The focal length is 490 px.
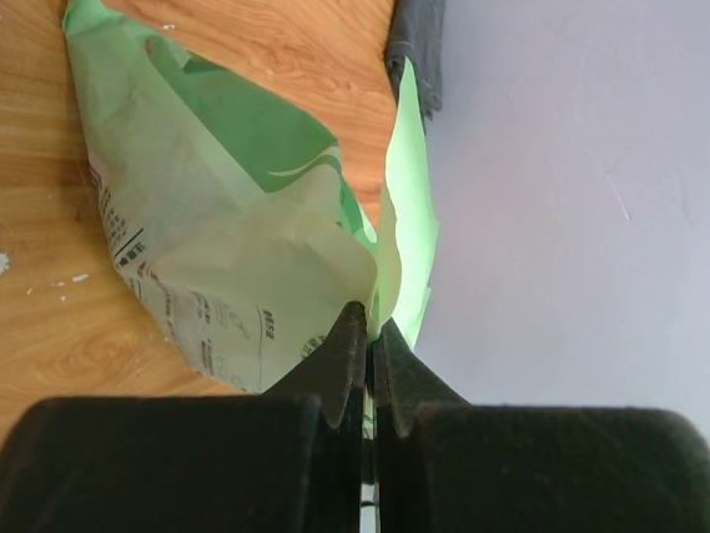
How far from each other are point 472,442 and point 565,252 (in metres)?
0.786

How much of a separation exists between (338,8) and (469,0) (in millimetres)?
387

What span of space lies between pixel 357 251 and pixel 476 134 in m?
0.695

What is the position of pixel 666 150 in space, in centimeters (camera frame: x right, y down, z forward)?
(45.1, -16.8, 67.9)

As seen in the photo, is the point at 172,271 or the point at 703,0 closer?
the point at 172,271

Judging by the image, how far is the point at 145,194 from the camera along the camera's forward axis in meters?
0.206

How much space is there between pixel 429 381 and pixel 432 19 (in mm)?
710

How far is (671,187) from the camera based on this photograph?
2.238ft

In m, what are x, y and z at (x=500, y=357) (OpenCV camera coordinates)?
(0.246, 0.153, 0.813)

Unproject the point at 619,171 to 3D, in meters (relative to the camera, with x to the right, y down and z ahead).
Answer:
(0.395, -0.141, 0.706)

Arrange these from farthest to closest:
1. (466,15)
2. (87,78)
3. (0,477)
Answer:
(466,15) > (87,78) > (0,477)

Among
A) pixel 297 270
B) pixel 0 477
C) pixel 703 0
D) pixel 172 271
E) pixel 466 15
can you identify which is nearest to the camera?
pixel 0 477

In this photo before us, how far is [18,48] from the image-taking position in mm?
211

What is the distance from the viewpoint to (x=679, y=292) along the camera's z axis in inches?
27.28

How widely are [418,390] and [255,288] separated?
0.101 m

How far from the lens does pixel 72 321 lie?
255 mm

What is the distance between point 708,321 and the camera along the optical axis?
2.238ft

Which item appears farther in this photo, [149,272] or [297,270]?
[149,272]

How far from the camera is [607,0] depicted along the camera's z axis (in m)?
0.683

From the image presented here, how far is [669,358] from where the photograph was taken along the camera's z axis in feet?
2.324

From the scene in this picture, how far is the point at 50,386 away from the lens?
0.248 m

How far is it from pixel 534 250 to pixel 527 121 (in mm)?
202

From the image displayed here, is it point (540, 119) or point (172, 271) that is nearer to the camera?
point (172, 271)
